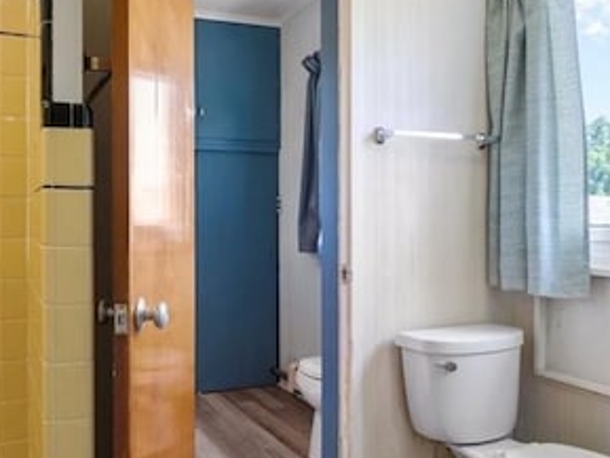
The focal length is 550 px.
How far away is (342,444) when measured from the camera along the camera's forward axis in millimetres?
1885

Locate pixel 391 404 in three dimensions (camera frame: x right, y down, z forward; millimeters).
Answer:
(259, 585, 1963)

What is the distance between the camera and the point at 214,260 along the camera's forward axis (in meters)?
3.35

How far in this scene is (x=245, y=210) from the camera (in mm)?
3483

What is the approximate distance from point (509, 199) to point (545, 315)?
407 millimetres

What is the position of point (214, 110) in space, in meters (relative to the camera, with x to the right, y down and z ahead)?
(-0.58, -0.73, 3.34)

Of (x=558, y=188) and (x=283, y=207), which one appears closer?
(x=558, y=188)

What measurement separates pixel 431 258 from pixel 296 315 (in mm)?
1572

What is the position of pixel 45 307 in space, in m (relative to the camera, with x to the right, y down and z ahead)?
(-0.47, 0.14, 0.91)

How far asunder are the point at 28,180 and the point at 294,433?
2.02 meters

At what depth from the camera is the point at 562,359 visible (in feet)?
6.72

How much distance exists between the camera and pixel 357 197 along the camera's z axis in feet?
6.15

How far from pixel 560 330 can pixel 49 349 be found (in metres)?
1.70

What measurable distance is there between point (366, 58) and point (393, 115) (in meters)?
0.21

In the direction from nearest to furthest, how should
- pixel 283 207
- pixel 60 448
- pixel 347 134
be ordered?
pixel 60 448 < pixel 347 134 < pixel 283 207

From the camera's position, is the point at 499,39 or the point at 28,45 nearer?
the point at 28,45

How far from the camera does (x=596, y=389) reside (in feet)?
6.37

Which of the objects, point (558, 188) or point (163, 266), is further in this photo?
point (558, 188)

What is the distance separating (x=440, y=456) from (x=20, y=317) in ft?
4.91

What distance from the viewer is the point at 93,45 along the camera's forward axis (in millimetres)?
1088

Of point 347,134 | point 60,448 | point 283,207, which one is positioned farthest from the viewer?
point 283,207

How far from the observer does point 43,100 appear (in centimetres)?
91

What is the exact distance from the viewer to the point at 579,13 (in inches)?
81.4
